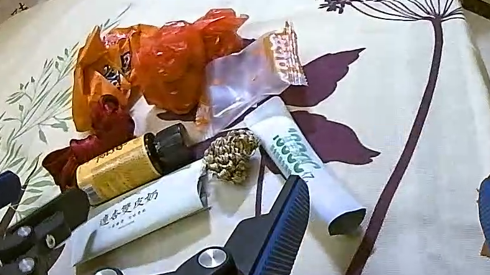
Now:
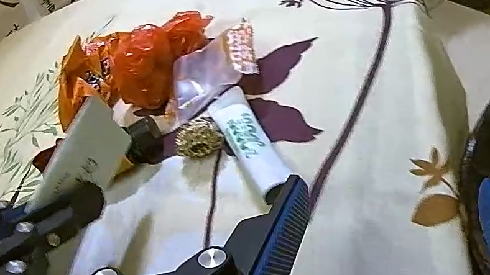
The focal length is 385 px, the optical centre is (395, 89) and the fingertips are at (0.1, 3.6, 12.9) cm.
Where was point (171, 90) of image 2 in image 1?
[202, 94]
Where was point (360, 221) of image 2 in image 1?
[427, 253]
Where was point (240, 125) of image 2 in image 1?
[289, 143]
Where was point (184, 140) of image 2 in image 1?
[219, 152]
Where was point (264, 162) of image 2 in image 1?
[324, 188]
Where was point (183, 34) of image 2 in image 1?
[217, 34]
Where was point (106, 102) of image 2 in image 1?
[126, 101]
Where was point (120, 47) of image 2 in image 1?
[148, 43]
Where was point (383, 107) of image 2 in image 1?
[442, 130]
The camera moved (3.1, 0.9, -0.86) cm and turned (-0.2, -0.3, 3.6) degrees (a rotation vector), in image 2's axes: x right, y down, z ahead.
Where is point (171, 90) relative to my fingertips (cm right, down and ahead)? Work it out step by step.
Same point in image 1: (202, 94)
Lens distortion: too large to triangulate
Depth ≈ 21.3 cm
Right of the camera ≈ -14.1 cm
Down from the camera ≈ 0.1 cm
Offset = (right, down, depth) - fingertips = (-14.1, 0.1, 21.3) - (0.1, 3.6, 12.9) = (-14.2, -3.5, 8.4) cm
Would the fingertips close on that exact spot? no
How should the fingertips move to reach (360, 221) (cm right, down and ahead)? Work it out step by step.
Same point in image 1: (427, 253)
Lens distortion: large, but it has little effect on this depth
With the camera's turn undone = (427, 253) rotated by (0.2, 0.3, -3.6) degrees = (439, 249)
Shift in x = 439 - 360 = 79 px
Pixels from centre = 439 - 395 = 44 px
Depth = (focal length × move right - pixels from centre × move ahead) / shift = (385 × 3.1 - 44 × (-0.86)) / 79 = (1193.5 - (-37.84)) / 79 = 1231.34 / 79 = 15.6 cm
Right of the camera ≈ -1.5 cm
Down from the camera ≈ 5.6 cm
Offset = (right, down, depth) - fingertips = (-1.5, 5.6, 15.6) - (0.1, 3.6, 12.9) = (-1.6, 2.0, 2.7) cm
Would the fingertips close on that exact spot? no
